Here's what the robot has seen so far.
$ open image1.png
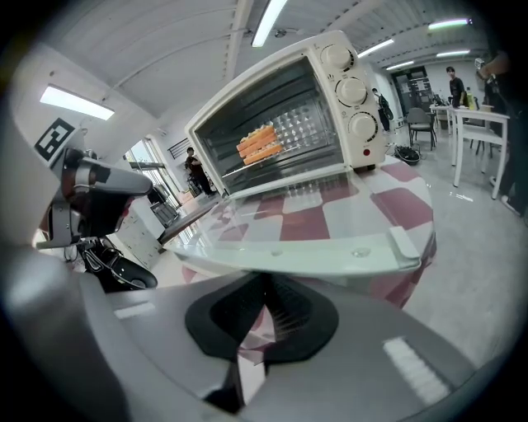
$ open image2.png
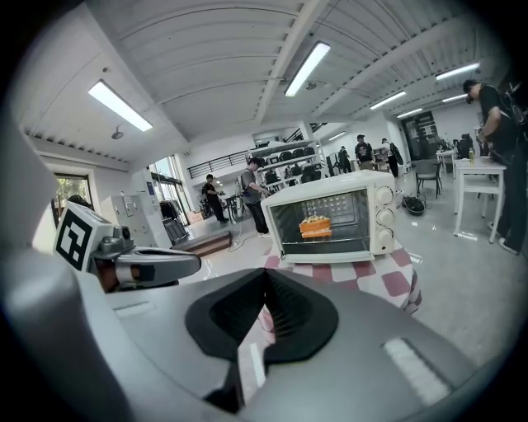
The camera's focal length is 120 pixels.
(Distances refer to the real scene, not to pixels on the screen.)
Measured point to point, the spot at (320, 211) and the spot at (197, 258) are 59cm apart.
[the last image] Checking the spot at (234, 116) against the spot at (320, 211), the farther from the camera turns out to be the spot at (234, 116).
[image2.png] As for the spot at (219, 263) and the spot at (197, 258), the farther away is the spot at (219, 263).
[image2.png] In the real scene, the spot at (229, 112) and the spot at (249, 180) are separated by 173cm, point to point.
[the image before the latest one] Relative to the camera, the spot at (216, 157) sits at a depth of 34cm.
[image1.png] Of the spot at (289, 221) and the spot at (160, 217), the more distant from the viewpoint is the spot at (160, 217).
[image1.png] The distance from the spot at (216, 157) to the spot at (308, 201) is 29cm.
